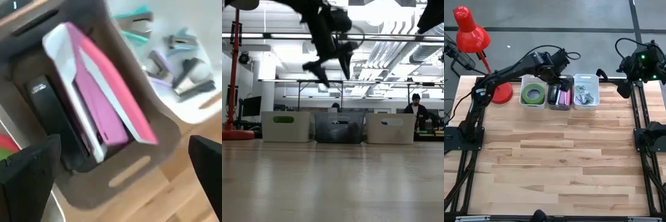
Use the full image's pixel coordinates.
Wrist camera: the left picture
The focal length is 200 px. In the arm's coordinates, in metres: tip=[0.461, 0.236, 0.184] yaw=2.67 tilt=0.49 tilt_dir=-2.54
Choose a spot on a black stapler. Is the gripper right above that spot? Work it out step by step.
Black stapler: pixel (52, 117)
Spot straight below the gripper: (88, 137)
Gap right in the image: about -0.042 m
Gap up in the image: about 0.022 m
Image right, in the arm's axes = (cos(yaw), sin(yaw)) = (cos(2.67), sin(2.67)) = (-0.891, 0.454)
Image up, in the arm's axes = (-sin(yaw), cos(yaw)) = (-0.454, -0.891)
Move = gap right * image right + gap up * image up = -0.042 * (-0.891, 0.454) + 0.022 * (-0.454, -0.891) = (0.027, -0.039) m
New position = tip + move = (0.461, 0.236) + (0.027, -0.039) = (0.488, 0.197) m
Length of the move = sqrt(0.027^2 + (-0.039)^2) = 0.047 m
Lined up (within 0.02 m)? 0.047 >= 0.02, so no
